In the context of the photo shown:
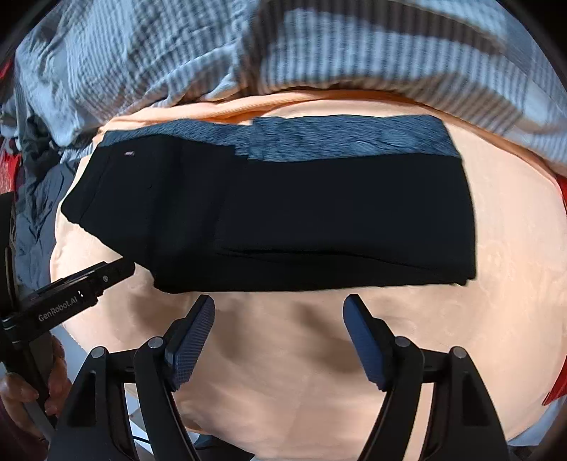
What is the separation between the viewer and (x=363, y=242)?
0.152 m

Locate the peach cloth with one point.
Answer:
(513,283)

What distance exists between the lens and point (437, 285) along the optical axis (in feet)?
0.514

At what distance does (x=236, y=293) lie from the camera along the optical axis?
0.203 m

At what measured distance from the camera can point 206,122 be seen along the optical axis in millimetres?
243

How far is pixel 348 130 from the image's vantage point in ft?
0.538

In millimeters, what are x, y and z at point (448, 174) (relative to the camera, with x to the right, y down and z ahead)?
(141, -56, 138)

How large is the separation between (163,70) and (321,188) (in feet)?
0.930

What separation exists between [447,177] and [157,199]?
302mm

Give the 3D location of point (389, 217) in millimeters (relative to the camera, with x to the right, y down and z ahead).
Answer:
(81, -18, 149)

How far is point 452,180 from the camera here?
137 millimetres

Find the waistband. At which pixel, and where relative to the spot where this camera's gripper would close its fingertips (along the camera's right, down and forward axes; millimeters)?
(337, 138), offset (46, -122, 37)

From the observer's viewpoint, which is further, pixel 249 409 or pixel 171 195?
pixel 171 195

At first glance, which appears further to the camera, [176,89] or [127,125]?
[127,125]

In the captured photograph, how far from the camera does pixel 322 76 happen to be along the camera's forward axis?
0.190 metres

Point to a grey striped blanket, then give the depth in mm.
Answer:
(248,53), 179 mm

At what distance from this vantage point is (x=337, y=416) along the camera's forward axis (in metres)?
0.150

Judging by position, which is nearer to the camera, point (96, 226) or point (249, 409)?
point (249, 409)

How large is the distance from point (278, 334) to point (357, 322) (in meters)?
0.108

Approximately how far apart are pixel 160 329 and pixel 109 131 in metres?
0.372
